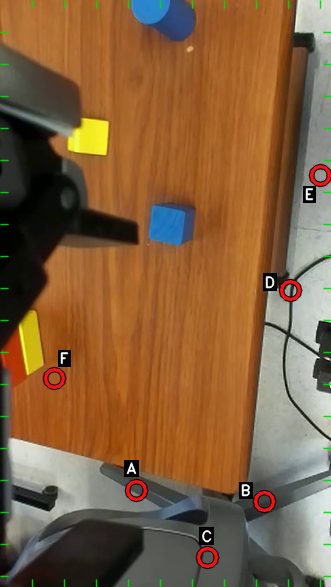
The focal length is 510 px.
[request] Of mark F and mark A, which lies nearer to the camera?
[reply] Mark F
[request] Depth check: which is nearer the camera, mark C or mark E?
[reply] Mark C
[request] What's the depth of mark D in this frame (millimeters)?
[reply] ~1232mm
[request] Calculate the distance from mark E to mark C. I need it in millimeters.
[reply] ~818mm
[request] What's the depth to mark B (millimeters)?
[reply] ~1220mm
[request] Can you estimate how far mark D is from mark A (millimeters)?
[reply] ~727mm
